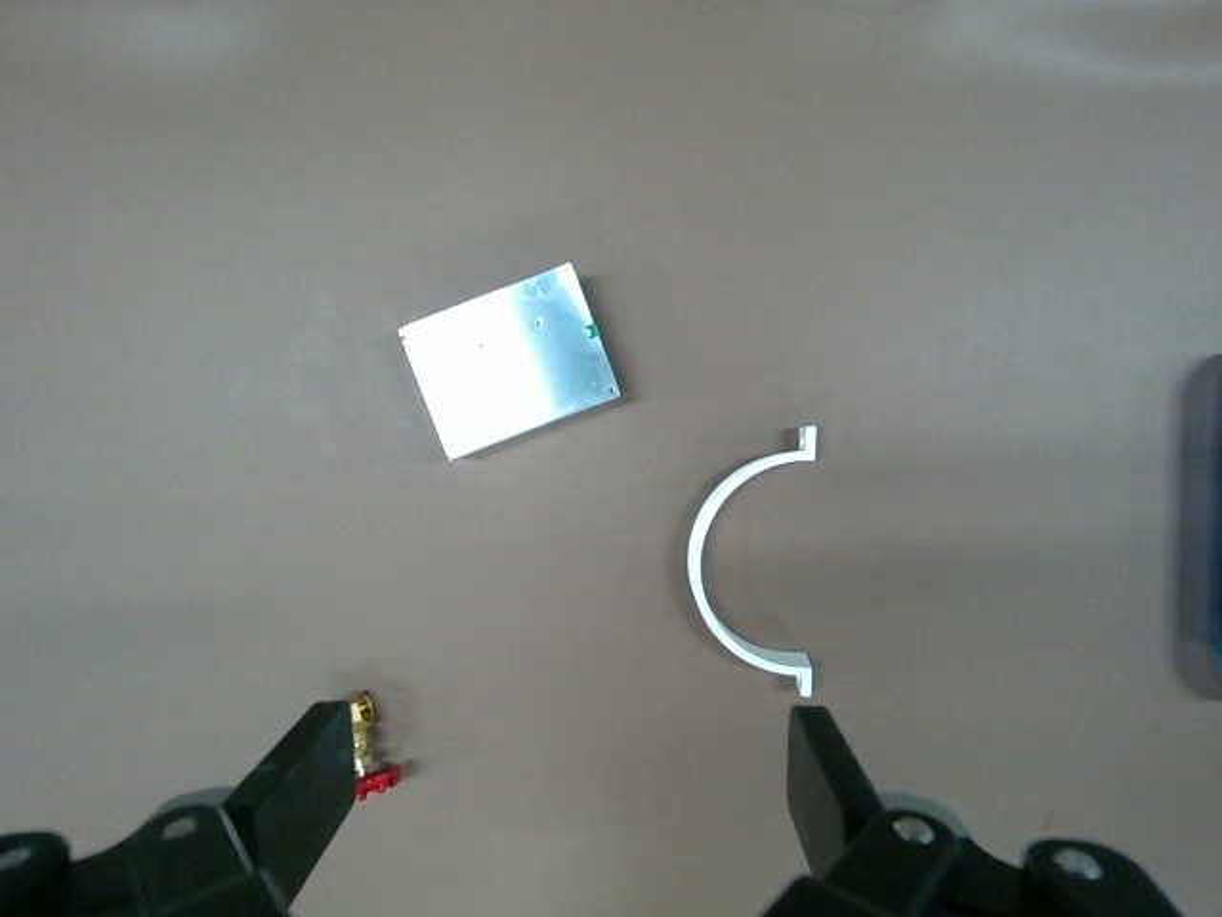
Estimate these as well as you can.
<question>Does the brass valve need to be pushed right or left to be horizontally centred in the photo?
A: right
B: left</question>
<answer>A</answer>
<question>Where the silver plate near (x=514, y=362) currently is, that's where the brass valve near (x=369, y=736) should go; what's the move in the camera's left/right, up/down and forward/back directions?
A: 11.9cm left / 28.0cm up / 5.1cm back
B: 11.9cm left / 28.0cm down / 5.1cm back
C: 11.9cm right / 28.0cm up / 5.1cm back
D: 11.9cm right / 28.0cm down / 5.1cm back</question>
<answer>C</answer>
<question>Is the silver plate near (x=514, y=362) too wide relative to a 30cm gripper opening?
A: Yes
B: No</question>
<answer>B</answer>
